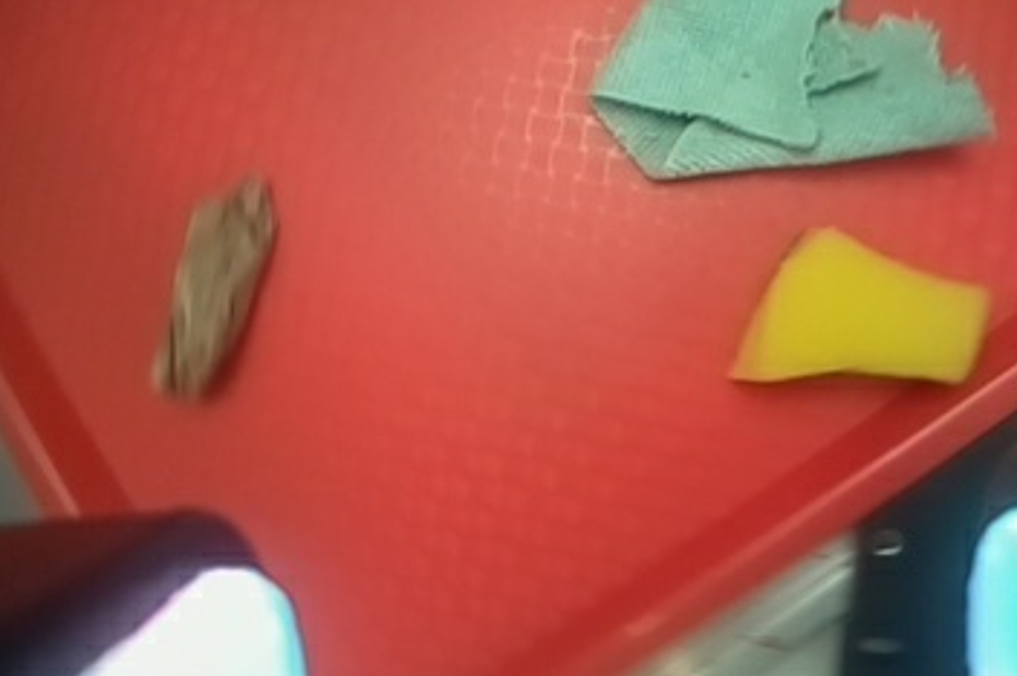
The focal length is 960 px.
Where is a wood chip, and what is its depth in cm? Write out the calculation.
Pixel: (235, 226)
Endpoints: (176, 397), (249, 181)
Apparent size = sqrt((249 - 176)**2 + (397 - 181)**2) = 228 px
Physical size ~ 6.3 cm
Distance = focal length * physical size / apparent size = 960 * 6.3 / 228 = 26.5 cm
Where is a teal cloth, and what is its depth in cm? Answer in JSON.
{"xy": [741, 70], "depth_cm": 25.9}
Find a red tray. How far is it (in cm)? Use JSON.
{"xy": [478, 437], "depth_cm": 26.9}
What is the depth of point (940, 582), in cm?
24.7
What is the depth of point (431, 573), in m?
0.267
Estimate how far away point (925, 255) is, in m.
0.265
